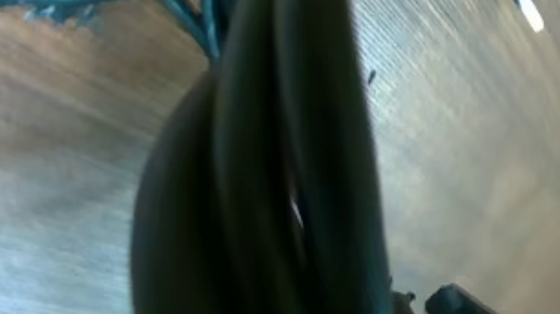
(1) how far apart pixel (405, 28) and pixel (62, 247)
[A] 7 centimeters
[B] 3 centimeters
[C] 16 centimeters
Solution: [C] 16 centimeters
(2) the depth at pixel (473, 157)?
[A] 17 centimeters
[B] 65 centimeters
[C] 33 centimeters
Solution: [C] 33 centimeters
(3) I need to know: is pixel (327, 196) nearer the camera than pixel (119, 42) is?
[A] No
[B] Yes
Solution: [B] Yes
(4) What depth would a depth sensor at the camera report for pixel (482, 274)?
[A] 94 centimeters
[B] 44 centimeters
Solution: [B] 44 centimeters
